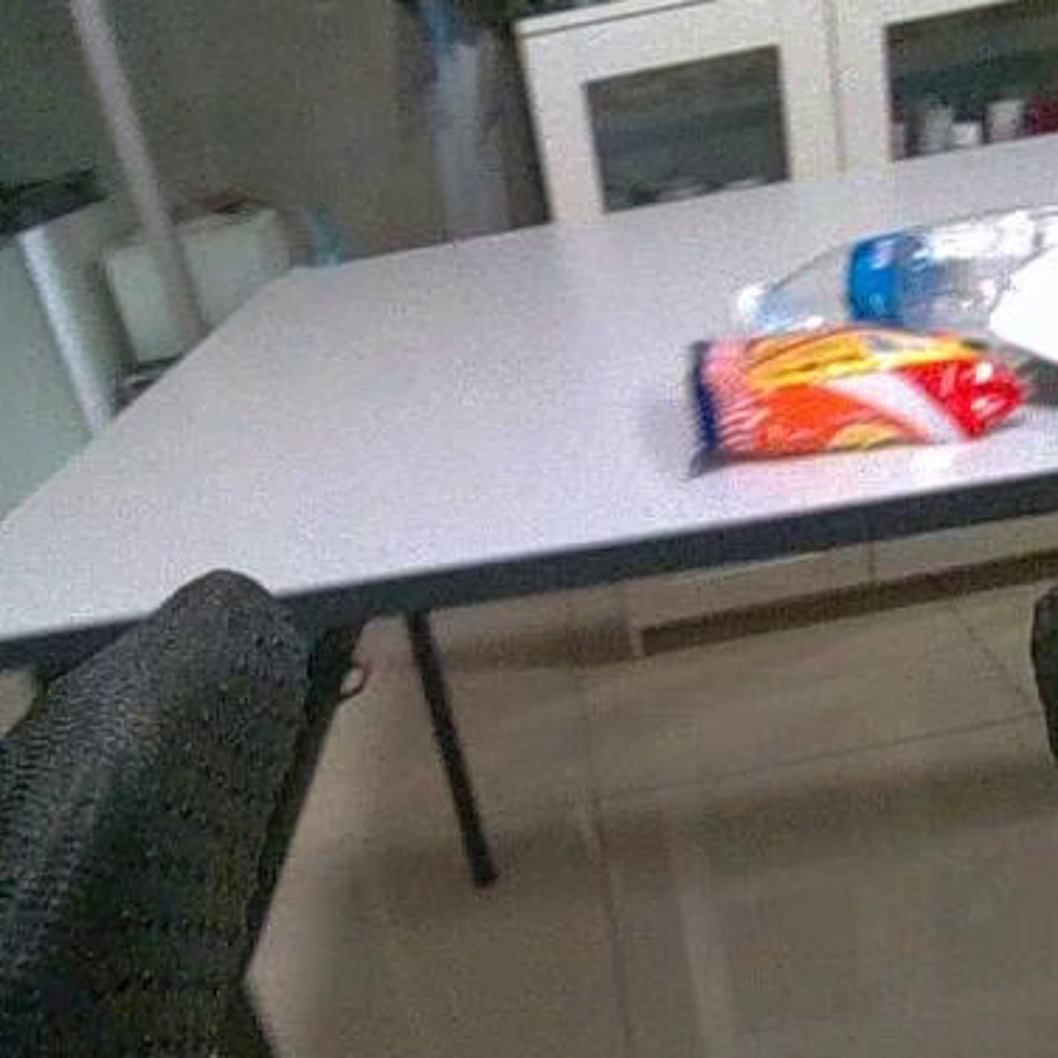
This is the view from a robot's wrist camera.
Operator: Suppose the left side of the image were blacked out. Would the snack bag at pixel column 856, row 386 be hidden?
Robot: no
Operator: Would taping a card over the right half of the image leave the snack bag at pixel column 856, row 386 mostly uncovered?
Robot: no
